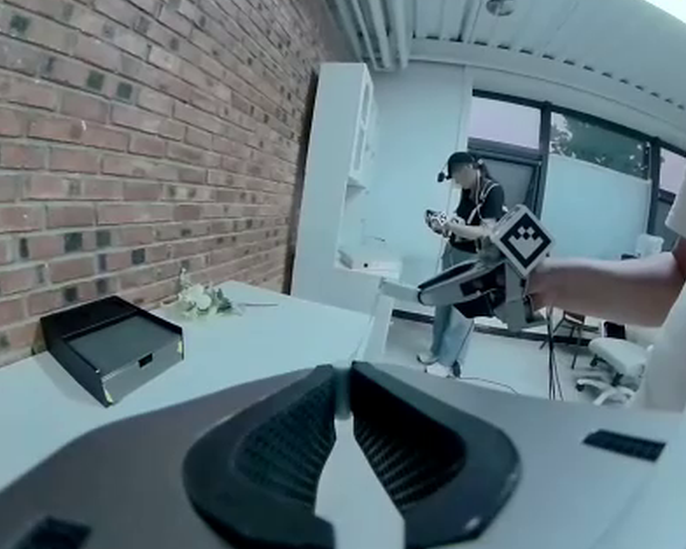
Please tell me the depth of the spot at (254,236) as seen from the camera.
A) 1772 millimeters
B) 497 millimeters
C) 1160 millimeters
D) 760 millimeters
C
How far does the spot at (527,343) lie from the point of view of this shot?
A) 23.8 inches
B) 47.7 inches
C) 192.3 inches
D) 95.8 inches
D
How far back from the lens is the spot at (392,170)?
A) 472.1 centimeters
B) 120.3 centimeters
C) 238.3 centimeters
C
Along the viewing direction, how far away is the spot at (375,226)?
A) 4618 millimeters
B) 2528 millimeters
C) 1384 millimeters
B
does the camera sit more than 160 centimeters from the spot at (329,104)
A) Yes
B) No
B
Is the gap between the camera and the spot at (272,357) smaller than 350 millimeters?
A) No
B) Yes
A
